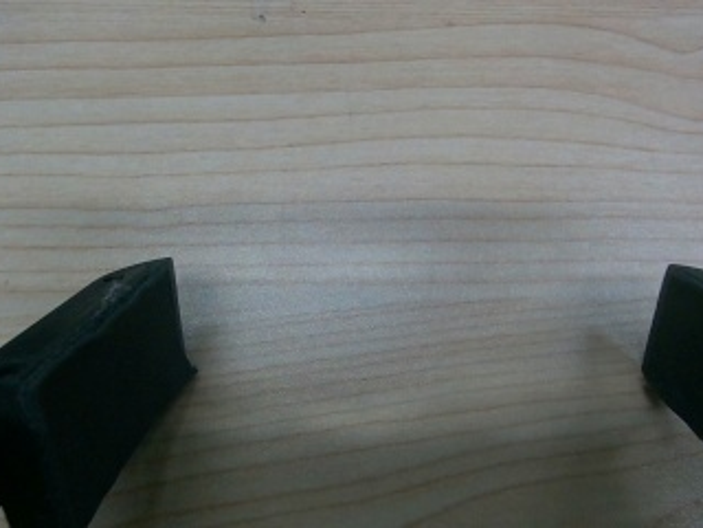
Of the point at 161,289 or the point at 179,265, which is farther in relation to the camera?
the point at 179,265

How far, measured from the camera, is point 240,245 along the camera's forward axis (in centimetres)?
11.0

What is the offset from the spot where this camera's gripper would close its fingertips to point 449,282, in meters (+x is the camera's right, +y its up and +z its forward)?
(0.008, 0.003, -0.009)

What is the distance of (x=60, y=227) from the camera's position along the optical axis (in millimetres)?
113

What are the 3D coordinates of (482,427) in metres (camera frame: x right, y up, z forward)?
(0.025, -0.032, 0.091)

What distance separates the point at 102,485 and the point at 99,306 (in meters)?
0.024

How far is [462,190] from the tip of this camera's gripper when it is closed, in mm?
28

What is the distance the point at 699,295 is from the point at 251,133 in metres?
0.102

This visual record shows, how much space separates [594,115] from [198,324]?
111 mm

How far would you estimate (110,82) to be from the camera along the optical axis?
0.132m

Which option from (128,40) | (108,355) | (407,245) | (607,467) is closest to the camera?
(108,355)

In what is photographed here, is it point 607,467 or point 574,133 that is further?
point 574,133

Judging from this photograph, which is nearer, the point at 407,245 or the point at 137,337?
the point at 137,337

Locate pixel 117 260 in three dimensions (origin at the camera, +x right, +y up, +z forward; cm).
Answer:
(-5.3, 0.1, 10.9)

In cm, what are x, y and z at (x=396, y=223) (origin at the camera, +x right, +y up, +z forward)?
(1.1, 0.9, 11.1)

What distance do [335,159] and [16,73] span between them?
3.68 inches

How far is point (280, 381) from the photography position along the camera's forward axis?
97 mm

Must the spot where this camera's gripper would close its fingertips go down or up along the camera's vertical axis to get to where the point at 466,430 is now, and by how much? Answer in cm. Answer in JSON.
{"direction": "down", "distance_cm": 2.5}

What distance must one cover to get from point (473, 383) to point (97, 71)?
0.128m

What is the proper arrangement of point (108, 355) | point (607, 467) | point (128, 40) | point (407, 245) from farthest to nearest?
point (128, 40)
point (407, 245)
point (607, 467)
point (108, 355)

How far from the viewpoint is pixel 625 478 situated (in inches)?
3.40

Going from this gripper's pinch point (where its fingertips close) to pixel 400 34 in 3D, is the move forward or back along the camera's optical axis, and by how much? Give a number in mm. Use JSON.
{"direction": "forward", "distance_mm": 24}

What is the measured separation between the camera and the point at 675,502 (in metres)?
0.084

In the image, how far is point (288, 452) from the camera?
9.1cm

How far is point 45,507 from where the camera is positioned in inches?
2.25

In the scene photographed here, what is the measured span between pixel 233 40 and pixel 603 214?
110 millimetres

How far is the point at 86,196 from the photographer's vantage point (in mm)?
117
